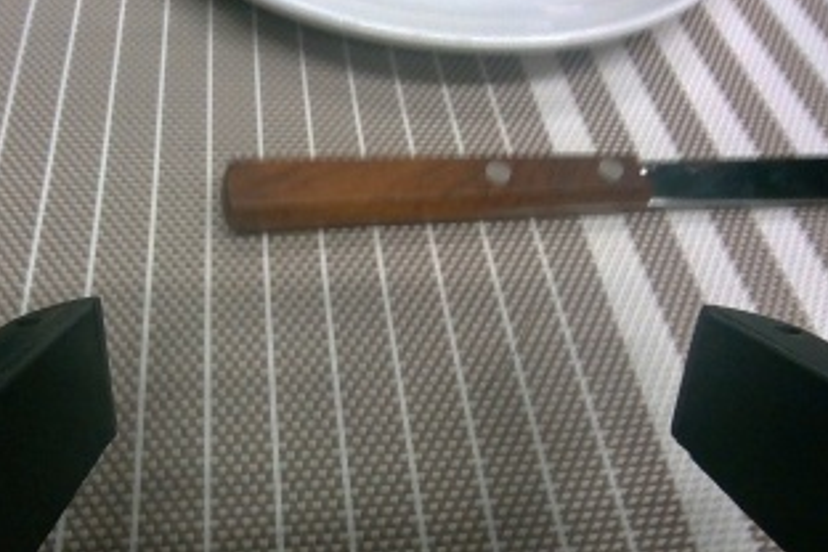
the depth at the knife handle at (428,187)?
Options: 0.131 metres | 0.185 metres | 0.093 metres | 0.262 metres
0.131 metres
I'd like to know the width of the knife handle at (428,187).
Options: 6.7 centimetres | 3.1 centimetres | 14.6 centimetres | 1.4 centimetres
1.4 centimetres
